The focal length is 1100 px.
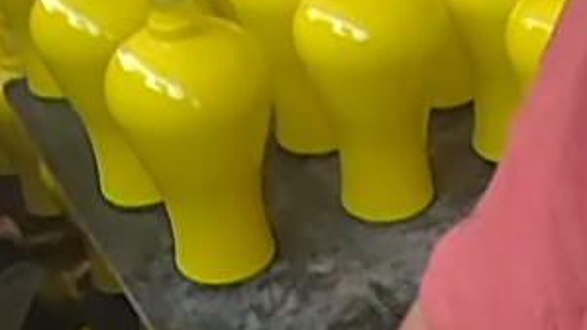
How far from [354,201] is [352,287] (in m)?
0.088

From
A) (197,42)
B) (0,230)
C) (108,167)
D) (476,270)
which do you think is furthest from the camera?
(0,230)

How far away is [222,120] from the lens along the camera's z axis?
0.715m

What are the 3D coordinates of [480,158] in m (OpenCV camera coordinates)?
(0.144, -0.006, 0.840)

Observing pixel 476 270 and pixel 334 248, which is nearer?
pixel 476 270

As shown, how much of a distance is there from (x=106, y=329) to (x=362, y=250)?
513mm

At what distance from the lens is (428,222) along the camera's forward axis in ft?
2.585

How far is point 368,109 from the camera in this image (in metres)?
0.729

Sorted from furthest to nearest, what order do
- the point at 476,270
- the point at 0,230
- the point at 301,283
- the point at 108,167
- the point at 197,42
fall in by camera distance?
the point at 0,230 > the point at 108,167 > the point at 301,283 > the point at 197,42 > the point at 476,270

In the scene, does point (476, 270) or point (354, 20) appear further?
point (354, 20)

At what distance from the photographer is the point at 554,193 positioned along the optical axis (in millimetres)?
285

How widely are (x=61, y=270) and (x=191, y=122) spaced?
2.208ft

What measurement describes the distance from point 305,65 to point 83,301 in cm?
52.8

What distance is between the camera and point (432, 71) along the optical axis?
0.752 m

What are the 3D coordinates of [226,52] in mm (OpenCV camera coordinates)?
(-41, -70, 697)

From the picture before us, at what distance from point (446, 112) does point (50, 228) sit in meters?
0.626

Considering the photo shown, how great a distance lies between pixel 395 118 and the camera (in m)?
0.749

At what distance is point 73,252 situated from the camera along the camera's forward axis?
131.5cm

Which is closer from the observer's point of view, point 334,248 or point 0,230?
point 334,248

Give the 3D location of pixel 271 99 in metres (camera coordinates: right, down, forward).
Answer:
(-0.014, -0.044, 0.743)

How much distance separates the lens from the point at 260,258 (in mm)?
821

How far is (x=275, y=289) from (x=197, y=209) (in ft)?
0.251

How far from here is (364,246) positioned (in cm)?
77.8
